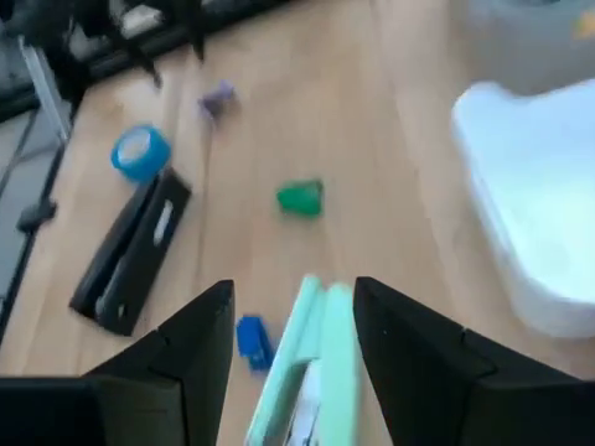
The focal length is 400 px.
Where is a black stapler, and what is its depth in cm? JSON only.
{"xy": [108, 301], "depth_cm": 33.2}
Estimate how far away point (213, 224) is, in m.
0.372
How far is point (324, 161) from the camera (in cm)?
35.7
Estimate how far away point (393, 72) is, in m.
0.377
